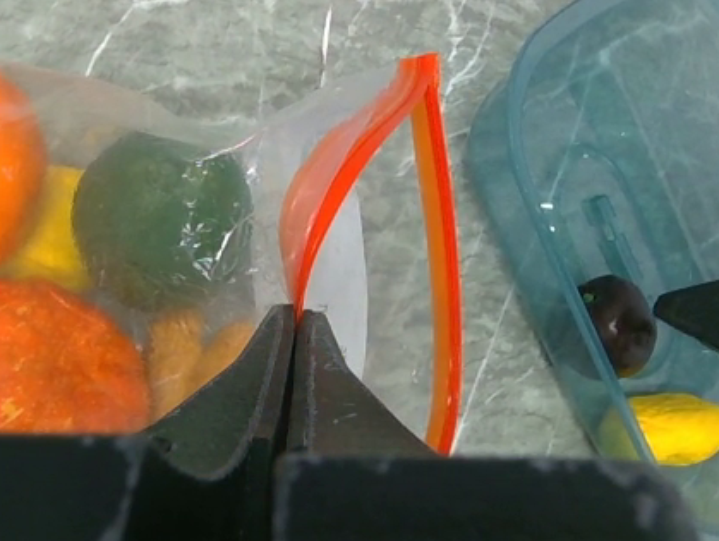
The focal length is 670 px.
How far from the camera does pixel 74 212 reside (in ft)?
0.83

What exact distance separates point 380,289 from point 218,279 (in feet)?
0.48

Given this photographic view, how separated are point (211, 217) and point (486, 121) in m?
0.22

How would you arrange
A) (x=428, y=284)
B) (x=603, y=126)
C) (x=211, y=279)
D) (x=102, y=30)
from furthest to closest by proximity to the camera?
(x=603, y=126)
(x=428, y=284)
(x=102, y=30)
(x=211, y=279)

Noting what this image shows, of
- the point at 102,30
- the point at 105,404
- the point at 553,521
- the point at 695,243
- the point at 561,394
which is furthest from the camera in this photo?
the point at 695,243

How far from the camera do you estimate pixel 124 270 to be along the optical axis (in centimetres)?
25.4

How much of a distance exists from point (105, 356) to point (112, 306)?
0.084ft

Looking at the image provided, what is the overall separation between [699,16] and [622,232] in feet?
0.57

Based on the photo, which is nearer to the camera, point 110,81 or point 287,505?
point 287,505

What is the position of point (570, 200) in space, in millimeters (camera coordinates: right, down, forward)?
(150, -50, 483)

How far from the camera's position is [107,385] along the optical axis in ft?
0.75

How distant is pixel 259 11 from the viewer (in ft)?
1.22

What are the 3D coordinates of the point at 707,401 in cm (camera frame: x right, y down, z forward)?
(27.3, 10.2, 54.1)

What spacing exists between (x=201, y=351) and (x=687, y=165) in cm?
45.0

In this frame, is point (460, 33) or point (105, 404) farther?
point (460, 33)

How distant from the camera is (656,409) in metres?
0.46

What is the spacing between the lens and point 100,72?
0.33 metres

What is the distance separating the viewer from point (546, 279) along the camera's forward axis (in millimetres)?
416

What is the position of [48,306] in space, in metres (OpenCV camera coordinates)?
(-0.109, 0.013, 0.231)

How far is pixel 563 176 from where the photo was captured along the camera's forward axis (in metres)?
0.48

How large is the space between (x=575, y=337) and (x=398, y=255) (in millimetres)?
119

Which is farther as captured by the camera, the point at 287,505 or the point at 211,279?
the point at 211,279

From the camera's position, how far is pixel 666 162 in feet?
1.77
